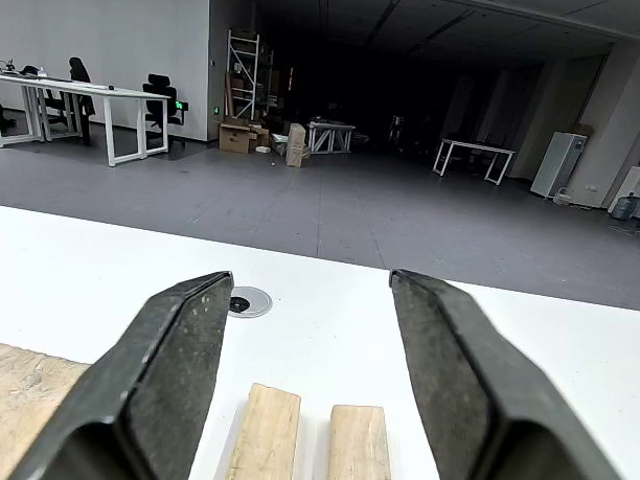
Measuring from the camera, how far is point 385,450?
0.20m

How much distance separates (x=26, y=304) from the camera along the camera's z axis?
0.899 feet

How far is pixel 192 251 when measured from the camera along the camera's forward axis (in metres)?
0.41

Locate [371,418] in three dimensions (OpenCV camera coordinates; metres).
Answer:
(0.037, 0.127, 0.219)

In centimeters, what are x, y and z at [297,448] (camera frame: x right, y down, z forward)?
(-1.4, 13.4, 19.6)

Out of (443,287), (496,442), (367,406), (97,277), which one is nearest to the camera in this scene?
(496,442)

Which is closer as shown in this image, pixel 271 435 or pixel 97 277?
pixel 271 435

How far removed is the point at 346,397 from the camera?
0.24 m

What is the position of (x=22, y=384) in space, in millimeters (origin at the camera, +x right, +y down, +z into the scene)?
(-177, 86, 179)

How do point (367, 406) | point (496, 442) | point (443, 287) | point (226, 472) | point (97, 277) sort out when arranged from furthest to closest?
point (97, 277)
point (367, 406)
point (226, 472)
point (443, 287)
point (496, 442)

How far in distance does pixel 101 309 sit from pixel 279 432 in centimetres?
20.9

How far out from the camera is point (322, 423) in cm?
21.6

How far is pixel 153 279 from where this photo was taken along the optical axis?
0.34m

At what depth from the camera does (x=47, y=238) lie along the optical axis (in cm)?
38.0

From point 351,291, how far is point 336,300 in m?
0.03

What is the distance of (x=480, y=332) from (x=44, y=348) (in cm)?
30.5

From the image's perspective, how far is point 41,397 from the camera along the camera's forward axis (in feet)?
0.57

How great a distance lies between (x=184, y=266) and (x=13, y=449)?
0.24m

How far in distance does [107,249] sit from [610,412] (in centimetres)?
54.2

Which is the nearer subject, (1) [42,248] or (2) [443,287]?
(2) [443,287]

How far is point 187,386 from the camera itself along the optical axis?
6.7 centimetres

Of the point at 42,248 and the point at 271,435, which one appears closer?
the point at 271,435

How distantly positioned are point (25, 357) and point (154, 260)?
0.19 m
